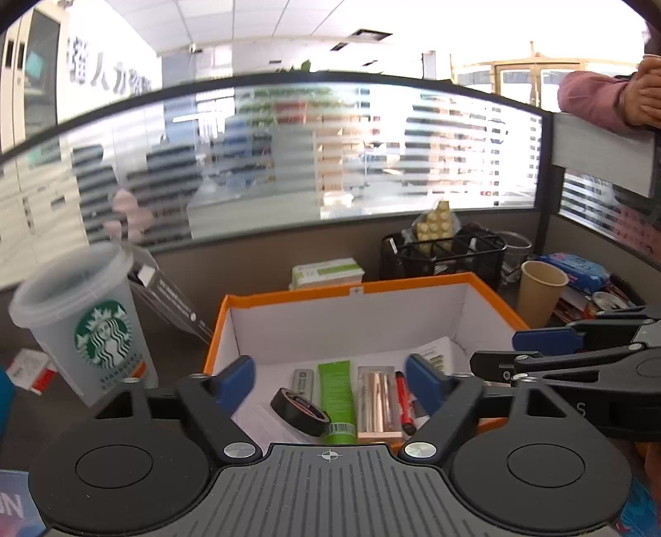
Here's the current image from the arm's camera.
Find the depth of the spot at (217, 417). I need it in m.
approx. 0.071 m
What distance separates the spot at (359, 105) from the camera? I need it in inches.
approx. 14.9 in
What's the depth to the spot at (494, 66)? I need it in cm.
approx. 336.8 cm
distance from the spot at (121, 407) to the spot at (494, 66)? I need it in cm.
approx. 540.5 cm
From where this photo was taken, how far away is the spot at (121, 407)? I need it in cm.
approx. 7.5 cm
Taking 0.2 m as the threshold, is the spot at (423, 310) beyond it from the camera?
yep
